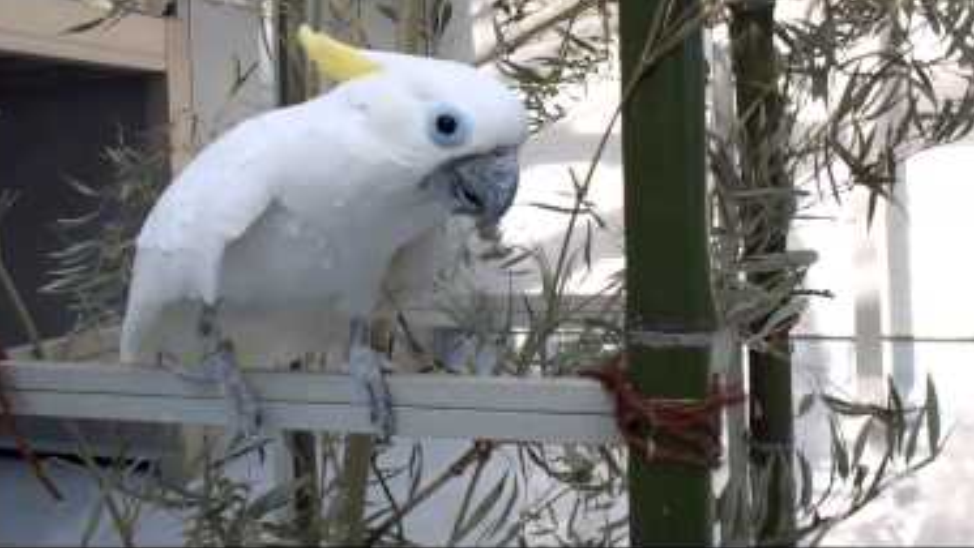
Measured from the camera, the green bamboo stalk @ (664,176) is 108.3 centimeters away.
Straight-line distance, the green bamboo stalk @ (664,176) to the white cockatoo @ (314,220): 27.6 centimeters.
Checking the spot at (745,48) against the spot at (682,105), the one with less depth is the spot at (682,105).
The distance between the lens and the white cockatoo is 122.1 centimeters.
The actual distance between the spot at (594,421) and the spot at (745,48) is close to 60.8 centimeters.
